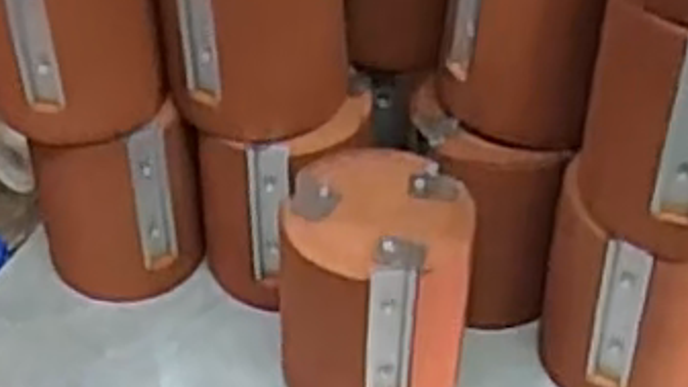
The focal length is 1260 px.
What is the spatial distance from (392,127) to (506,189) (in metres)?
0.074

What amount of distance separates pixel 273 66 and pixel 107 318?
160 mm

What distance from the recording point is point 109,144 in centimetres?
54.4

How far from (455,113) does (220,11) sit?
11.3 centimetres

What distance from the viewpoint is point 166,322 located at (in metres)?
0.597

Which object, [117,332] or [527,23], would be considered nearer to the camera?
[527,23]

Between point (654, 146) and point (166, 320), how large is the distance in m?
0.249

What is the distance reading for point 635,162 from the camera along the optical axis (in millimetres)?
473

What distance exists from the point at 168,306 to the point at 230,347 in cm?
3.8

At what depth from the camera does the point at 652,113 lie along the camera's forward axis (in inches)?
17.98

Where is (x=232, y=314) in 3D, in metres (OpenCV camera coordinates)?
(-0.054, 0.058, 0.604)

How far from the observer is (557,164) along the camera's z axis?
0.531m

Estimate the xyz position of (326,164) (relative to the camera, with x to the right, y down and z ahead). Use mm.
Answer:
(-8, -12, 530)

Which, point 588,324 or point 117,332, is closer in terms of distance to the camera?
point 588,324

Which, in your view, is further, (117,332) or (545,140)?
(117,332)

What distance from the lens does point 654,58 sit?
445mm

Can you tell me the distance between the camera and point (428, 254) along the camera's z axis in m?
0.495

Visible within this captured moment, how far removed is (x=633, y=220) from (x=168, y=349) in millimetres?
224

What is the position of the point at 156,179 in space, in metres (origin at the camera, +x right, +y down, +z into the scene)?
(-0.086, -0.007, 0.571)

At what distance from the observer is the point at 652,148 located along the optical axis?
463mm

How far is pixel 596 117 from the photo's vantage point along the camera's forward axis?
1.618 feet
